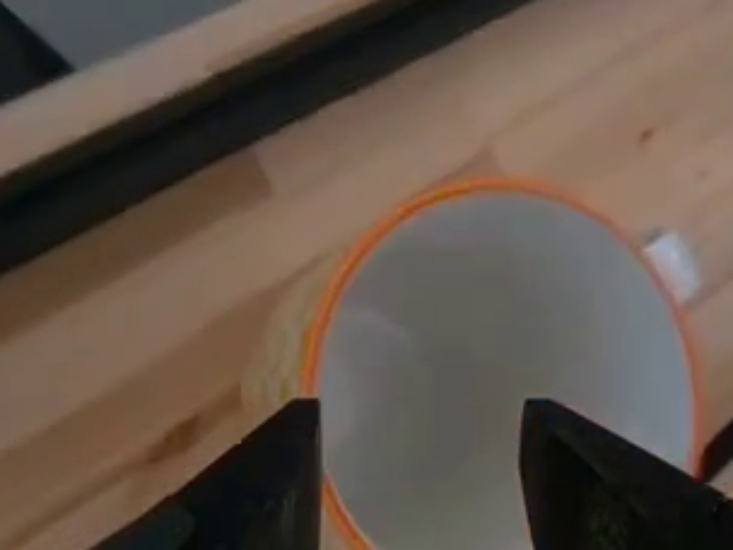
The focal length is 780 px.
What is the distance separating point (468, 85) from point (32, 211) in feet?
0.507

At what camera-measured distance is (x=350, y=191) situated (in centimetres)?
26.2

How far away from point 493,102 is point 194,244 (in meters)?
0.121

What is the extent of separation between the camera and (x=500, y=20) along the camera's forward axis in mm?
293

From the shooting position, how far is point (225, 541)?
0.065 metres

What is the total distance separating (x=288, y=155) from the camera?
25.8cm

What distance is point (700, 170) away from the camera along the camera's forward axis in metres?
0.311

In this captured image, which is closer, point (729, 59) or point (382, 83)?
point (382, 83)

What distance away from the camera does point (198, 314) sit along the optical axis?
0.784 feet

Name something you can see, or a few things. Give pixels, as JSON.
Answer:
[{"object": "small orange-rimmed mug", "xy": [502, 408]}]

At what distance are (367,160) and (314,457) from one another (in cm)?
18.7

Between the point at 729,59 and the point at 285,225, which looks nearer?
the point at 285,225

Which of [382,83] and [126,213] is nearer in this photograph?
[126,213]

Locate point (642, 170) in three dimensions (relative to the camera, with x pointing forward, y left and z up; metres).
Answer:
(0.303, -0.106, 0.040)

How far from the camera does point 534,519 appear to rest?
98 mm

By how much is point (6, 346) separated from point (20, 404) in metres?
0.017

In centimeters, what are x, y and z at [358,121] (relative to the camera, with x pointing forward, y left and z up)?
(26.8, 0.3, 5.2)

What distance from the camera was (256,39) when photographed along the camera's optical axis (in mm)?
242
